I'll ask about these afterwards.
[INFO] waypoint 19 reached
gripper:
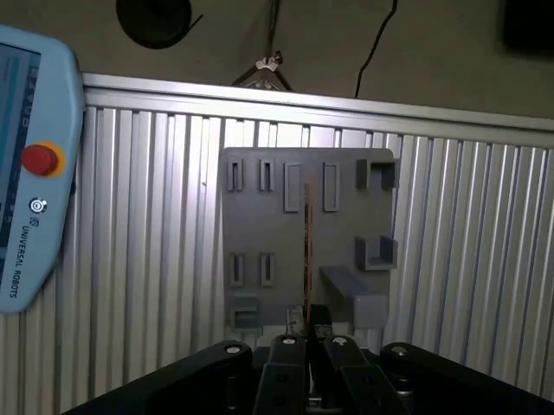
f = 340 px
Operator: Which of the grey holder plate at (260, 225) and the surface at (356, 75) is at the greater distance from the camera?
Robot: the surface at (356, 75)
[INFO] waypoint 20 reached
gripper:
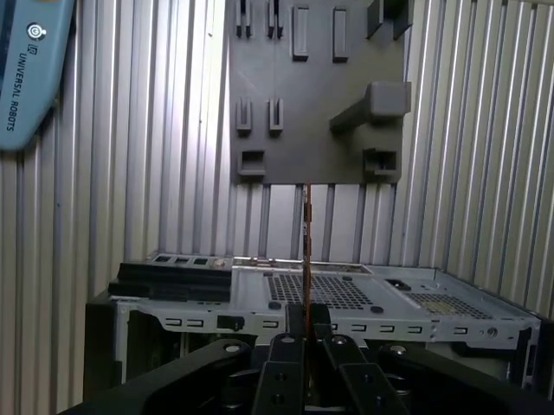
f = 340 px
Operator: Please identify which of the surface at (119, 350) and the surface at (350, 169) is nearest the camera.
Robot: the surface at (119, 350)
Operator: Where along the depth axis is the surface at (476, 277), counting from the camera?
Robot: approximately 17.4in
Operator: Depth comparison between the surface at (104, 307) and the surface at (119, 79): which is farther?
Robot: the surface at (119, 79)
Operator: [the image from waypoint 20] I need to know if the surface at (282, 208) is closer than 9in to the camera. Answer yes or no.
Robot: no
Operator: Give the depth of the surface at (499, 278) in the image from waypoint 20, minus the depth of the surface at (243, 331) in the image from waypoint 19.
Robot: 2.4in
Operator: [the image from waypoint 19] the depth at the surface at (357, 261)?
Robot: approximately 16.1in
